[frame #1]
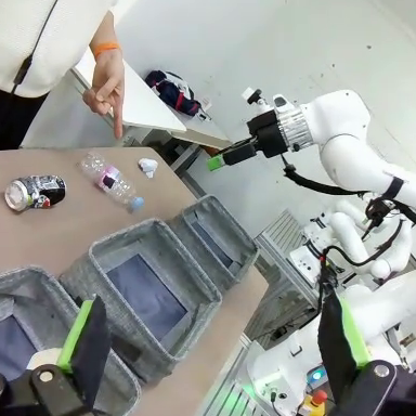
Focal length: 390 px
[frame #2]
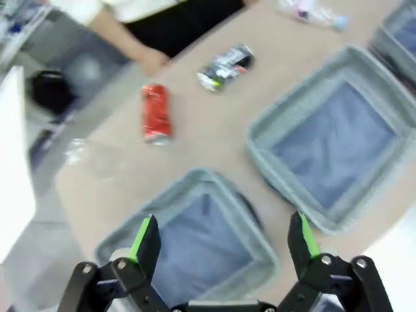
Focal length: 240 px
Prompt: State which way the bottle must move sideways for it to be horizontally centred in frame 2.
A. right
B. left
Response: B

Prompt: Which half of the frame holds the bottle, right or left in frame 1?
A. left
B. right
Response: A

